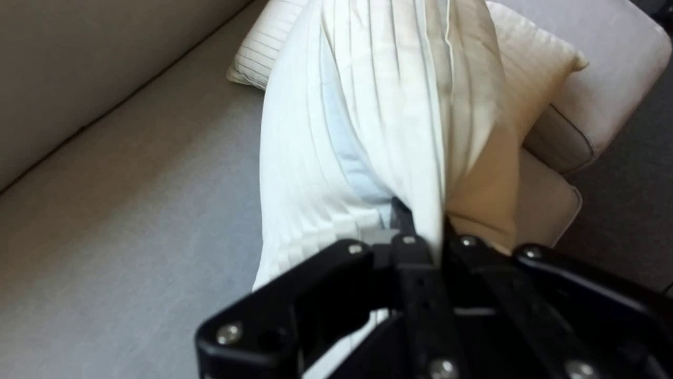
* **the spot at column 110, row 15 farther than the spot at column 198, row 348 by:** 0.370 m
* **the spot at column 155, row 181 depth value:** 0.552 m
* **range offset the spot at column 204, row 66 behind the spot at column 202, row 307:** 0.083 m
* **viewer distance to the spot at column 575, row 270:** 0.111 m
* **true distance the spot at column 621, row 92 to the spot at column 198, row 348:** 0.682 m
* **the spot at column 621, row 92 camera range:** 0.568 m
